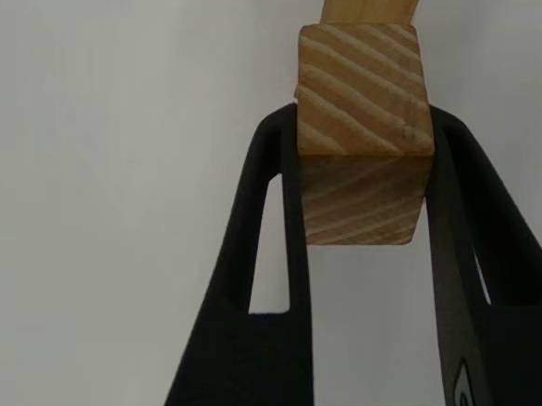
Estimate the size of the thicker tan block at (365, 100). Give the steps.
Real size: about 4.7 cm
Edge pixels: (365, 23), (365, 243)
Apparent size = 243 - 23 = 220 px
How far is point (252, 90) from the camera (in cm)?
25.1
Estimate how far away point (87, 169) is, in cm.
25.4
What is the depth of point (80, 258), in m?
0.262
